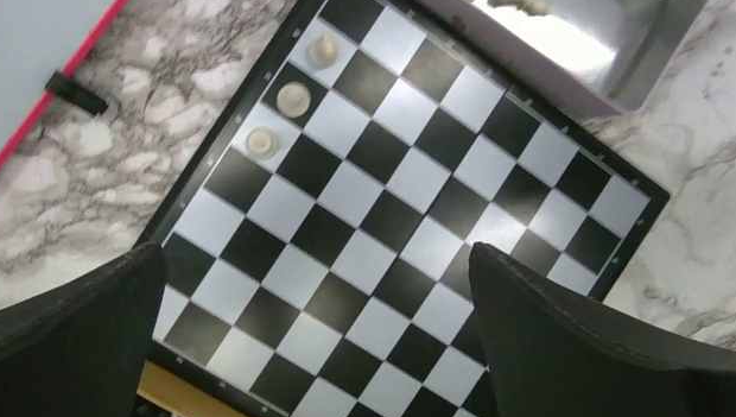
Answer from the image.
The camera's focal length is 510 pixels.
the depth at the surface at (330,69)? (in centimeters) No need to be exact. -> 32cm
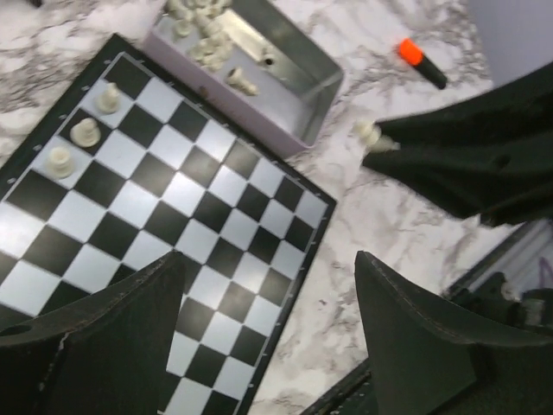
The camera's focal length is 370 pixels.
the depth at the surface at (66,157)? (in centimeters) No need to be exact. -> 29cm
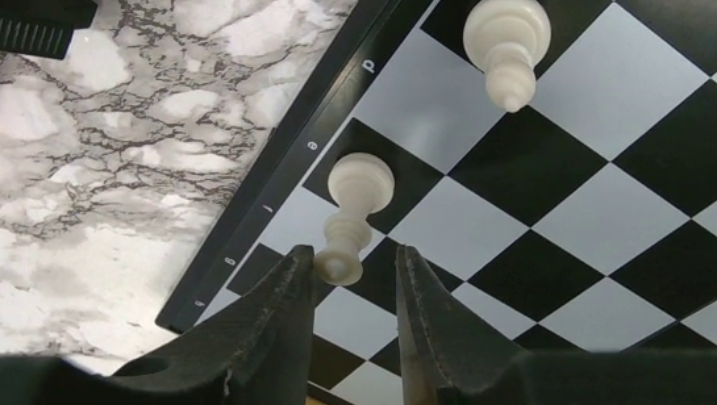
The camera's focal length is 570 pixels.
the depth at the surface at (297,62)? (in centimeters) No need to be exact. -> 17cm
